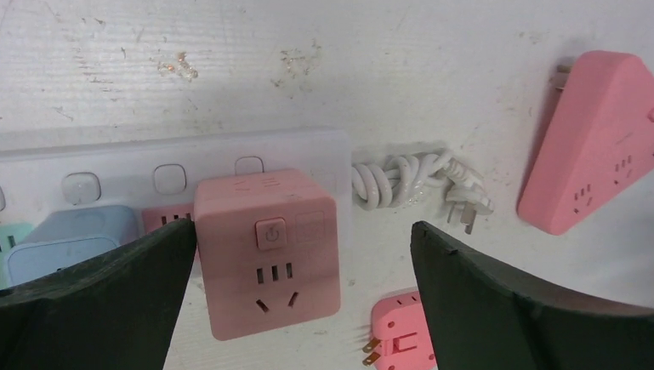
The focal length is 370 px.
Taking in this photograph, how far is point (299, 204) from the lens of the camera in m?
0.154

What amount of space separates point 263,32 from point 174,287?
156 mm

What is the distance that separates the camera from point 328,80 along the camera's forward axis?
9.28 inches

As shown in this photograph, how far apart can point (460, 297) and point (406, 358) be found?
0.222m

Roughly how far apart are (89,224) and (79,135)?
0.069m

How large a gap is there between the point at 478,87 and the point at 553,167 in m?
0.084

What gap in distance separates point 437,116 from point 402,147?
0.112 feet

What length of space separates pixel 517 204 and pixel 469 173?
0.241ft

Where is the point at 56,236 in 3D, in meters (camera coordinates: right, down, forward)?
(-0.111, 0.021, 0.146)

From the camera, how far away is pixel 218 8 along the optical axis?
8.13 inches

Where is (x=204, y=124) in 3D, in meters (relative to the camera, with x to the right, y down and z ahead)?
(-0.074, -0.036, 0.219)

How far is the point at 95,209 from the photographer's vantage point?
178 mm

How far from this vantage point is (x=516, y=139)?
29.2 cm

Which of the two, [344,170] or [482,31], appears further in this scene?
[482,31]

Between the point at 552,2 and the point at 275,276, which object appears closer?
the point at 275,276

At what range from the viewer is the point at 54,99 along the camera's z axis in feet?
0.629

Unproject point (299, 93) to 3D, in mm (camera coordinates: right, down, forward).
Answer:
(-17, -58, 232)

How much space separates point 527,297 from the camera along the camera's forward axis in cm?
7.4

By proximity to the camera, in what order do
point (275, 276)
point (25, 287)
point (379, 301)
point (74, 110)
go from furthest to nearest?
point (379, 301) > point (74, 110) > point (275, 276) > point (25, 287)

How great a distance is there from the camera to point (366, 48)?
238mm

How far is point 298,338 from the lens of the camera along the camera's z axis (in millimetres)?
274

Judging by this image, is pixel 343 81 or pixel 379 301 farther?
pixel 379 301

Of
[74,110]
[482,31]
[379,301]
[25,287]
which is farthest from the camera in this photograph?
[379,301]
